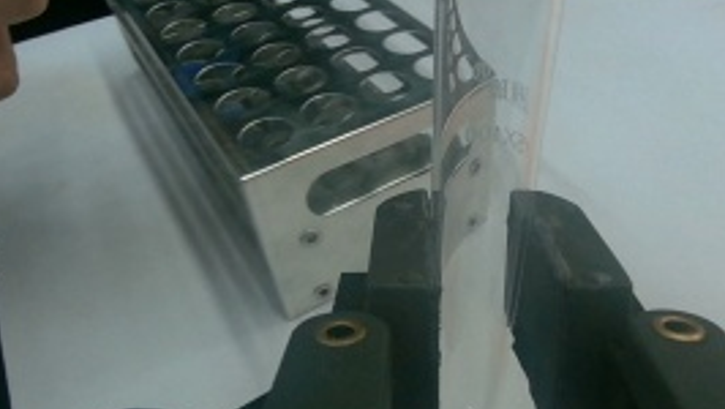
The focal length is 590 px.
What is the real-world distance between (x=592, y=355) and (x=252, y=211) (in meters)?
0.143

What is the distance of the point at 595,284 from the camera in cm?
7.3

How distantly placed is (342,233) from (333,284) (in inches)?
1.01

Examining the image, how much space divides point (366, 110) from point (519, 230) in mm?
138

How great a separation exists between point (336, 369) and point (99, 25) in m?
0.452

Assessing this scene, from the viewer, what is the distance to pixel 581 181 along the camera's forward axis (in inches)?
10.88

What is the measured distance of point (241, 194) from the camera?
0.197 m

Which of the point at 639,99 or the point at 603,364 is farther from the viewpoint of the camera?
the point at 639,99

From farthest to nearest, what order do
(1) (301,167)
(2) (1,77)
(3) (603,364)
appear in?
(2) (1,77) > (1) (301,167) > (3) (603,364)

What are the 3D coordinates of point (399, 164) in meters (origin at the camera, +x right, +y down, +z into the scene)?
(0.014, -0.015, 0.226)

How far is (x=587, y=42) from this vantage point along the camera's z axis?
0.370 metres

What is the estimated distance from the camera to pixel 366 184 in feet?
0.733

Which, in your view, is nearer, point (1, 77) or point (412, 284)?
point (412, 284)

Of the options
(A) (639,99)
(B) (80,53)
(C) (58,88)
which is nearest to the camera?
(A) (639,99)

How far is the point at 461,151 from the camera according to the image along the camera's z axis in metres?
0.069

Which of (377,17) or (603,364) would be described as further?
(377,17)

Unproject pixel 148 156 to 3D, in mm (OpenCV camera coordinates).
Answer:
(-113, -25, 333)

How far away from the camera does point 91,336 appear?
0.813ft

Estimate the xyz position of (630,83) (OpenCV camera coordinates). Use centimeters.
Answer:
(15.5, -7.0, 33.2)

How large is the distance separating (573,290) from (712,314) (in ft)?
0.587

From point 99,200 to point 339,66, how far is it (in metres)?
0.153

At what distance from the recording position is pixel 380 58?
234 millimetres

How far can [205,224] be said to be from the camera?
288 millimetres
